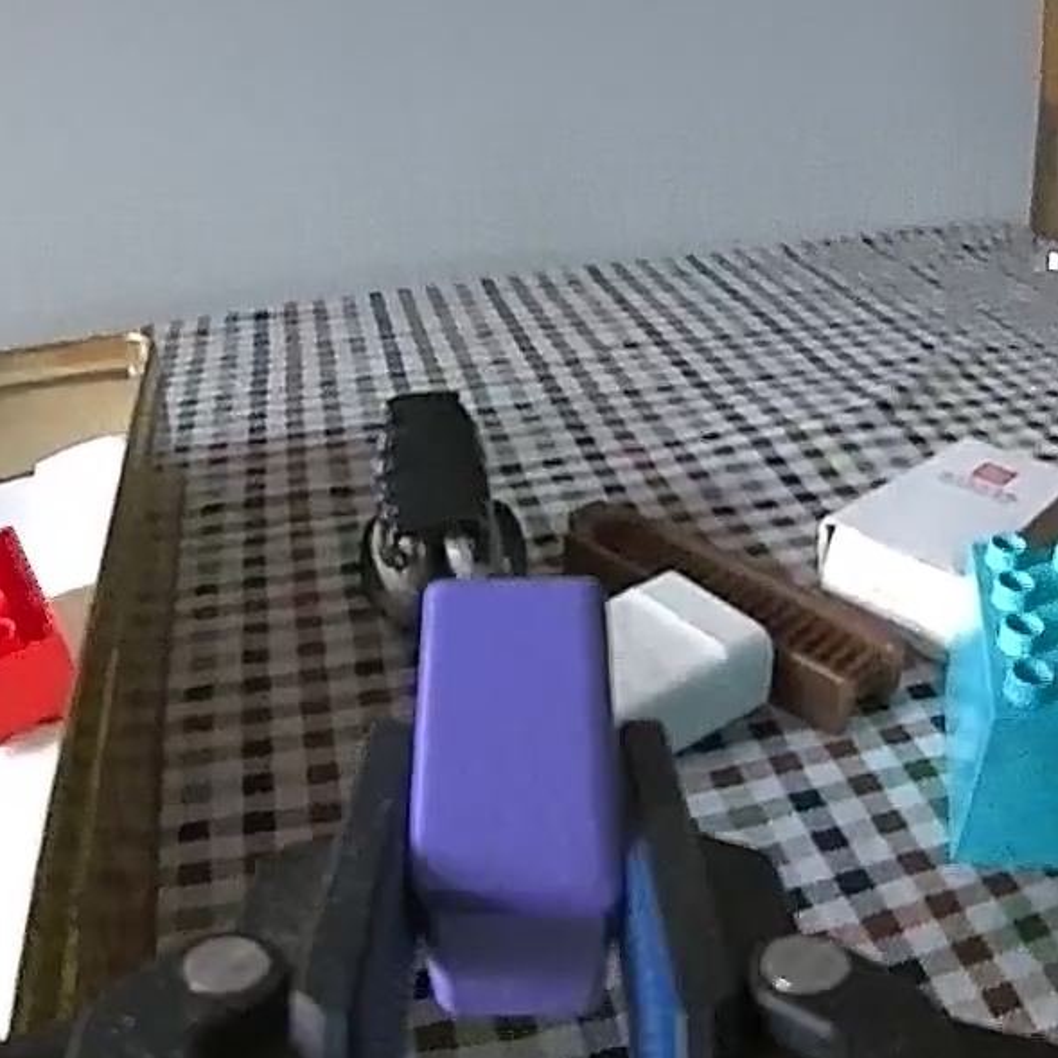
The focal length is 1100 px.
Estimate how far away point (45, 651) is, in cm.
21.7
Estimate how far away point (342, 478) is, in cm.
34.4
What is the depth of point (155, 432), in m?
0.295
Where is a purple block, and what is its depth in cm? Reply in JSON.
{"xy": [518, 762], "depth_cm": 9.9}
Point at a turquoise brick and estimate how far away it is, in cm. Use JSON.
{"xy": [1046, 722], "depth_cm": 17.0}
